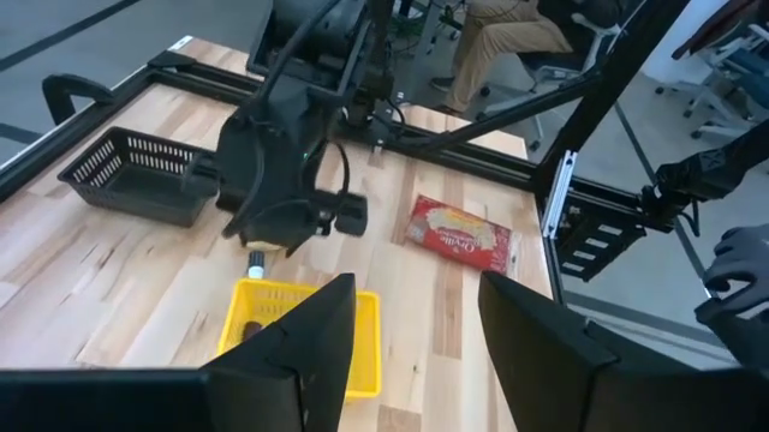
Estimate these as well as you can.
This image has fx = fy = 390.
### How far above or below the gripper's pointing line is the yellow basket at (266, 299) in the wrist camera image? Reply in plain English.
According to the wrist camera, the yellow basket sits relative to the claw's center line at 175mm down.

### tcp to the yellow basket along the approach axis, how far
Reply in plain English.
Projected onto the approach axis, the distance from the fingertips to the yellow basket comes to 278mm.

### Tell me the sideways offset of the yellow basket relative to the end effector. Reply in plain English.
In the left-right direction, the yellow basket is displaced from the claw by 145mm left.

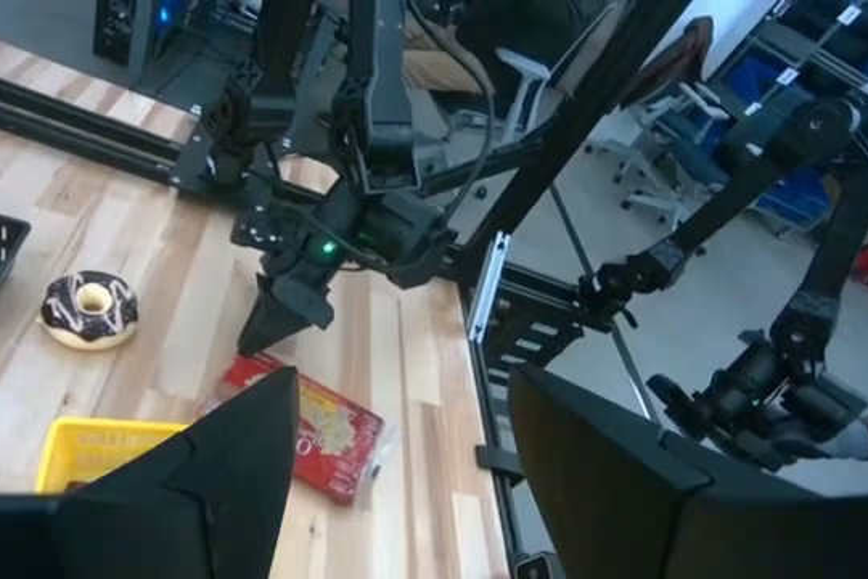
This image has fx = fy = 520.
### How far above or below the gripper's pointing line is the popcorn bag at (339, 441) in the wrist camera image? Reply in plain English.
According to the wrist camera, the popcorn bag sits relative to the claw's center line at 253mm down.

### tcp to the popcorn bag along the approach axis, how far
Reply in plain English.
Projected onto the approach axis, the distance from the fingertips to the popcorn bag comes to 333mm.

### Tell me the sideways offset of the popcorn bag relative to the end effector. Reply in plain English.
In the left-right direction, the popcorn bag is displaced from the claw by 34mm left.

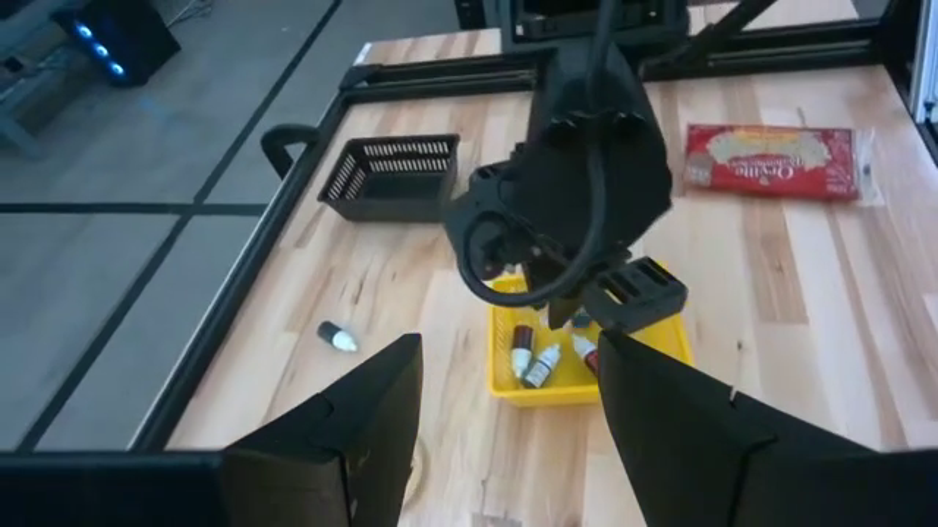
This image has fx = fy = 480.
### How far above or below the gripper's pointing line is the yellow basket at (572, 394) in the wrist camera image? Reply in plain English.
According to the wrist camera, the yellow basket sits relative to the claw's center line at 162mm down.

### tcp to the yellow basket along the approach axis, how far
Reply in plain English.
Projected onto the approach axis, the distance from the fingertips to the yellow basket comes to 215mm.

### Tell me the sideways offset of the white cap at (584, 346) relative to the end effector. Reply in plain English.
In the left-right direction, the white cap at (584, 346) is displaced from the claw by 89mm right.

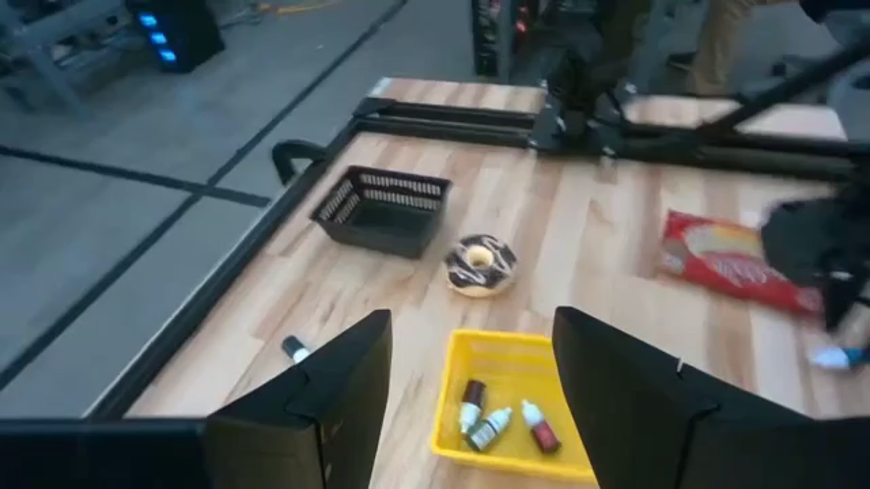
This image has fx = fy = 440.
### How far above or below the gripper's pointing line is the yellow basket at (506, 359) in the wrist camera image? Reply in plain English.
According to the wrist camera, the yellow basket sits relative to the claw's center line at 189mm down.

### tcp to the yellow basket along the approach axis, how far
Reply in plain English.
Projected onto the approach axis, the distance from the fingertips to the yellow basket comes to 265mm.

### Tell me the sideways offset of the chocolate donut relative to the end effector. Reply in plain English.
In the left-right direction, the chocolate donut is displaced from the claw by 40mm right.

